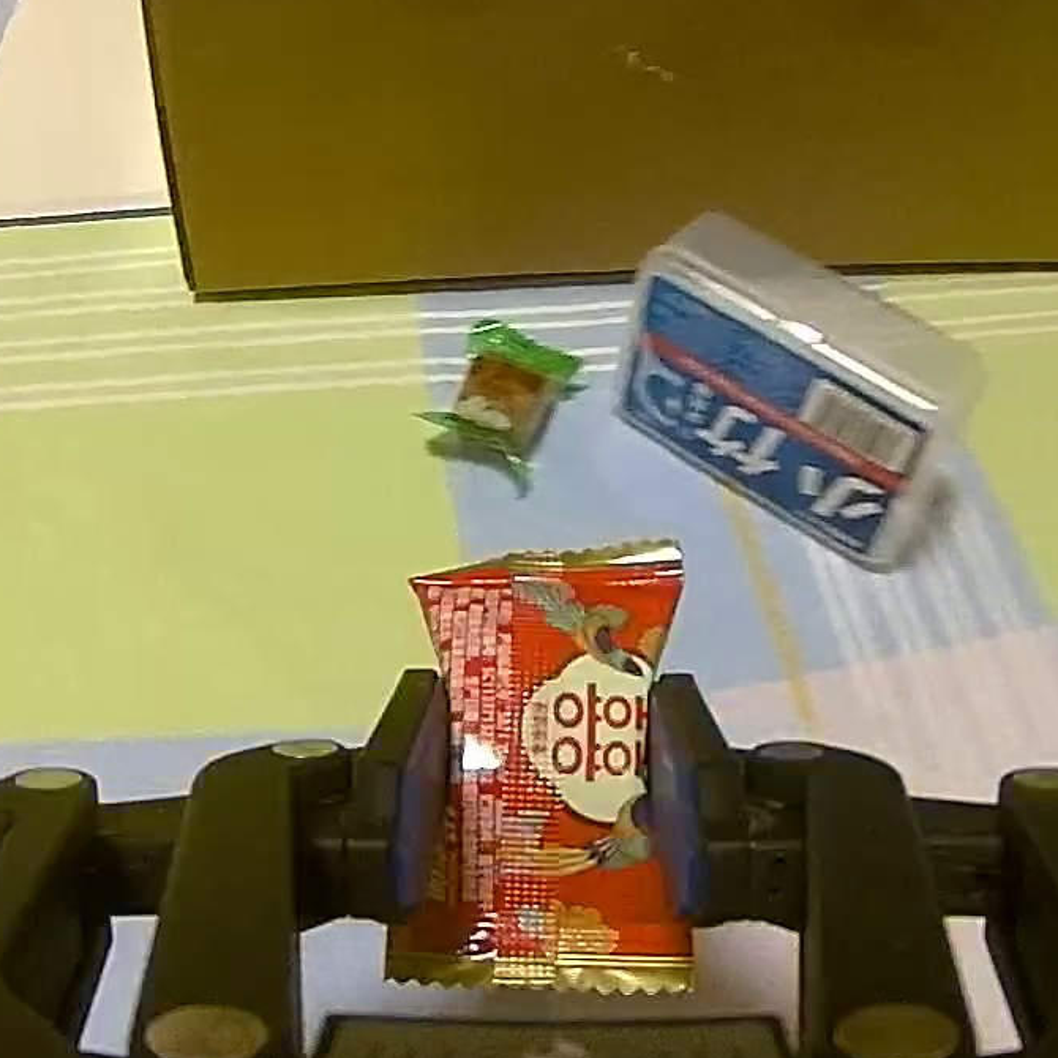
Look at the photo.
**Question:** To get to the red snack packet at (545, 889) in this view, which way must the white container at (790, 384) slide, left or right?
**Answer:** left

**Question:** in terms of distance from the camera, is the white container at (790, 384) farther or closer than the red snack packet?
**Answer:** farther

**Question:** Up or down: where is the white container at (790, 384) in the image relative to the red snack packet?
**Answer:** up

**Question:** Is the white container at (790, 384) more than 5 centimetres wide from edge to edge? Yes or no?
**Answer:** yes

